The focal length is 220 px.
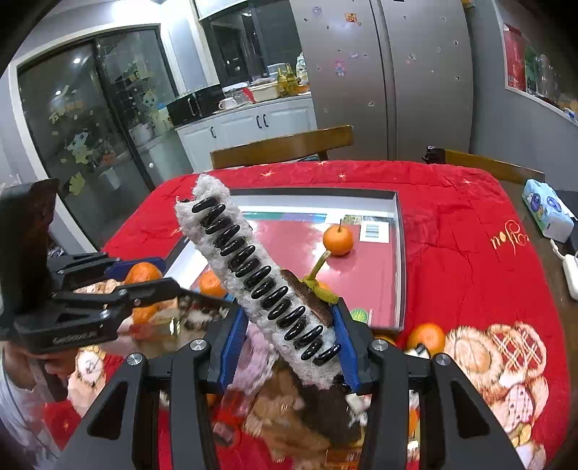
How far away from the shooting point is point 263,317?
0.101m

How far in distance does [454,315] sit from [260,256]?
0.225 m

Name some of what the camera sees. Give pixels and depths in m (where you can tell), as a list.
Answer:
- loose mandarin [428,334]: 0.159 m
- tissue pack [546,210]

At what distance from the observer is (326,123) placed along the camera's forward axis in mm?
1068

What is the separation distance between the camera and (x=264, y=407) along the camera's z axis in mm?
150

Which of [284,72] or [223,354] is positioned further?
[284,72]

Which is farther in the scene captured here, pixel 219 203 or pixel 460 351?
pixel 460 351

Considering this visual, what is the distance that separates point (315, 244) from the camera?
0.301m

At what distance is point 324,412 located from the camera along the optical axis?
0.423ft

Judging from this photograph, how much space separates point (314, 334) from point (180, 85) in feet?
8.329

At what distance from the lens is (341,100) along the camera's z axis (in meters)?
0.946

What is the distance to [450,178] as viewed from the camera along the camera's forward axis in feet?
1.152

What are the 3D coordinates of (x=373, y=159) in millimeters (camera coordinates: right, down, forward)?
(483, -488, 1130)

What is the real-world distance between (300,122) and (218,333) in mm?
1682

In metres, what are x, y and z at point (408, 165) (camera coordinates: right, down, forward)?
(0.260, -0.174, 0.409)

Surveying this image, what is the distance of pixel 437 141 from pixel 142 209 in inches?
53.73

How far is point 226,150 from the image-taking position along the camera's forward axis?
2.296 feet

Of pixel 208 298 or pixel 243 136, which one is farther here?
pixel 243 136
